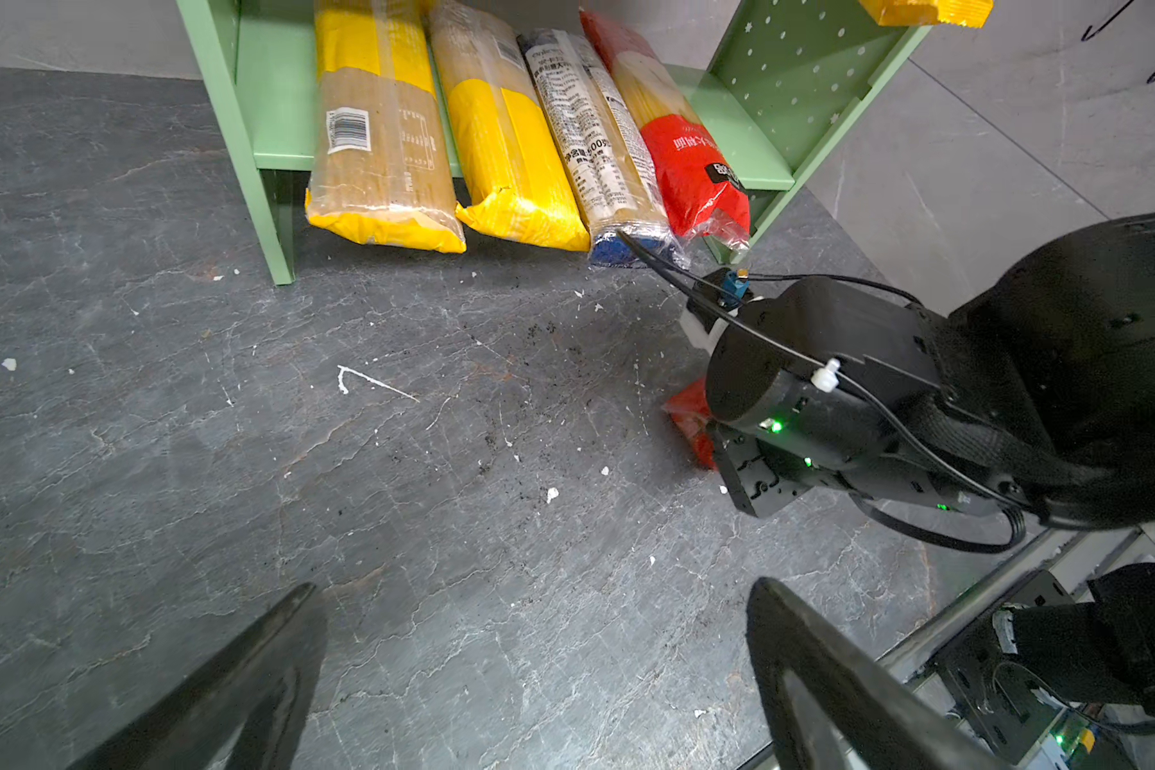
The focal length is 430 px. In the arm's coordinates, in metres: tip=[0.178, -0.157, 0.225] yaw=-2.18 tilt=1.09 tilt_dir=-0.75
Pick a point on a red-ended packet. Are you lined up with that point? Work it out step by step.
Red-ended packet: at (699, 185)
Spot straight below the gripper: (447, 660)
Gap right in the image: about 0.143 m
Gap up in the image: about 0.274 m
Image right, in the arm's axes = (cos(yaw), sin(yaw)) = (cos(-2.18), sin(-2.18)) = (-0.572, -0.820)
Image up, in the arm's axes = (-sin(yaw), cos(yaw)) = (0.820, -0.572)
Move = gap right * image right + gap up * image up = 0.143 * (-0.572, -0.820) + 0.274 * (0.820, -0.572) = (0.143, -0.274) m
Target = tip + move = (0.178, -0.157) + (0.143, -0.274) = (0.321, -0.431) m
Distance to move = sqrt(0.143^2 + (-0.274)^2) = 0.309 m
Lined up (within 0.02 m)? 0.309 >= 0.02, so no
